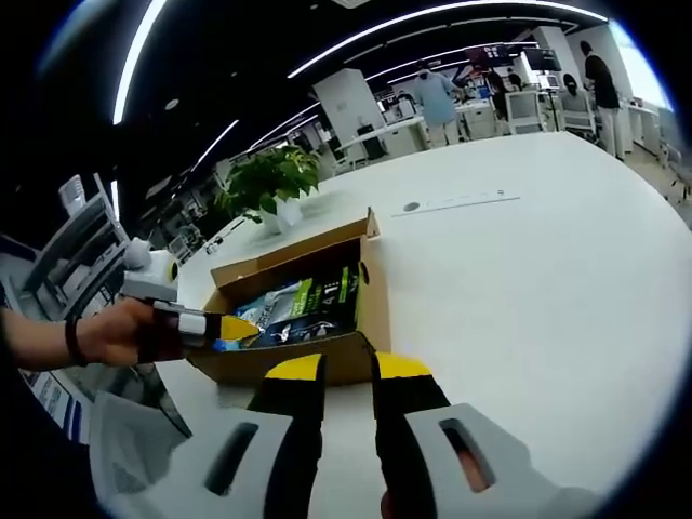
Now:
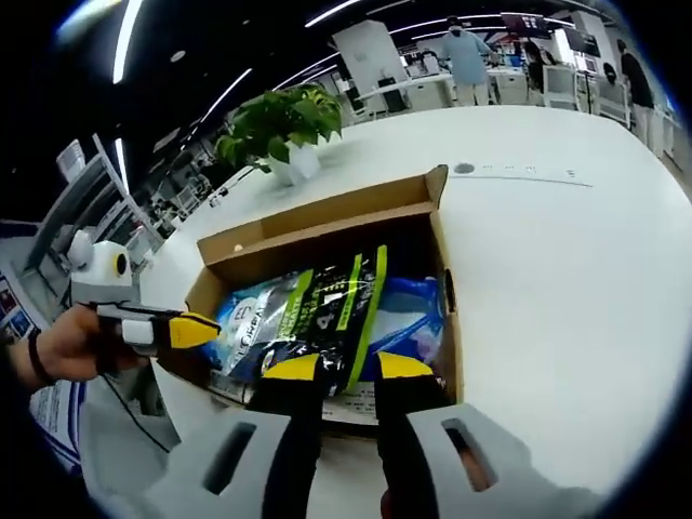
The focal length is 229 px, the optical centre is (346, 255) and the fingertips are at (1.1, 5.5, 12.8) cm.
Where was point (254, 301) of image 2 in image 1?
[256, 310]
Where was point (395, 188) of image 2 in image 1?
[349, 227]
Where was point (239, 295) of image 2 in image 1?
[243, 309]
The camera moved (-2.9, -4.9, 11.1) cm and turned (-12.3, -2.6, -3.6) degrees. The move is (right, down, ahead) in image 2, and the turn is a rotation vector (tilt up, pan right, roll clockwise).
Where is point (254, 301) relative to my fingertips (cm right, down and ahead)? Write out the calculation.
Match in image 1: (256, 310)
Lens distortion: small
With the camera's turn undone = (256, 310) rotated by (12.3, 2.6, 3.6) degrees = (268, 254)
Parallax in y = 254 - 301 = -47 px
Pixels from centre = 254 - 255 = -1 px
Depth = (focal length × move down - pixels from centre × move ahead) / parallax = (229 × (-4.9) - (-1) × 11.1) / (-47) = (-1122.1 - (-11.1)) / (-47) = -1111 / (-47) = 23.6 cm
Right of the camera ≈ -10.3 cm
Down from the camera ≈ 5.0 cm
From the fingertips = (right, down, depth) - fingertips = (-10.3, 5.0, 23.6) - (1.1, 5.5, 12.8) = (-11.4, -0.5, 10.8) cm
Would closing now pinch that exact spot? no
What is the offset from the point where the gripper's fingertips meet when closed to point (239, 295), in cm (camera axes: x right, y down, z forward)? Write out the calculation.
Match in image 1: (243, 309)
Lens distortion: too large to triangulate
Estimated depth ≈ 27.5 cm
Right of the camera ≈ -14.2 cm
Down from the camera ≈ 5.3 cm
From the fingertips = (right, down, depth) - fingertips = (-14.2, 5.3, 27.5) - (1.1, 5.5, 12.8) = (-15.3, -0.2, 14.7) cm
Would closing now pinch that exact spot? no
